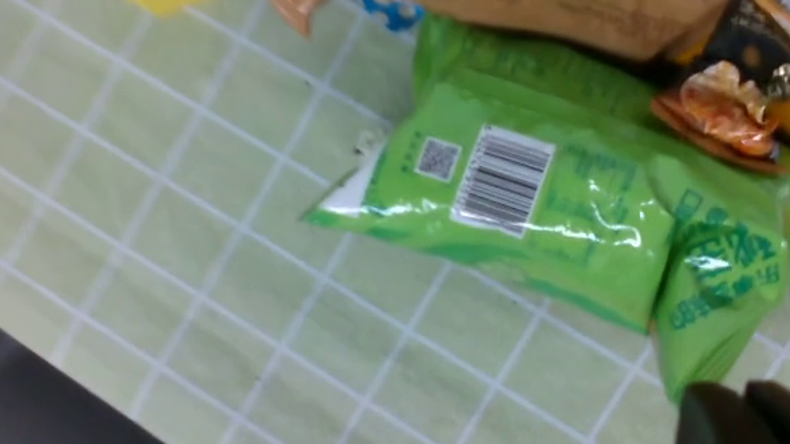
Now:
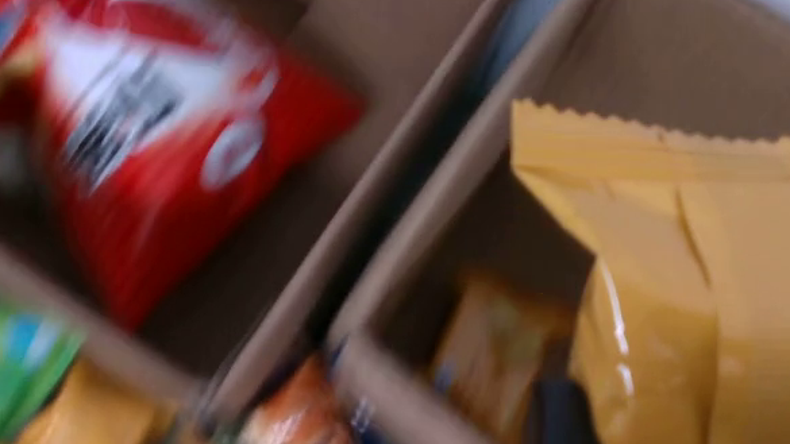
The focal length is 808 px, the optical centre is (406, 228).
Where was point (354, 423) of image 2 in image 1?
out of view
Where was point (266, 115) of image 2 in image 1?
out of view
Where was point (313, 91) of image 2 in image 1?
out of view
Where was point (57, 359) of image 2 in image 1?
out of view
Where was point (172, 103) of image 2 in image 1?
out of view
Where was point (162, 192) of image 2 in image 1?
out of view
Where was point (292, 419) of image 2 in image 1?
out of view
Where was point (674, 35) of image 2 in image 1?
out of view
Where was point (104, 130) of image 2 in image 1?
out of view
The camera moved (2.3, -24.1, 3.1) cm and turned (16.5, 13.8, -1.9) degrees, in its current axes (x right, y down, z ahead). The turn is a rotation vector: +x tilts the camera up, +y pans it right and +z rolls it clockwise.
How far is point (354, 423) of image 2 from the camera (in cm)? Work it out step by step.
In image 1: out of view, so can't triangulate
Depth ≈ 31.8 cm
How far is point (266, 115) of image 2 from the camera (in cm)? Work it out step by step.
In image 1: out of view, so can't triangulate
Depth ≈ 37.6 cm
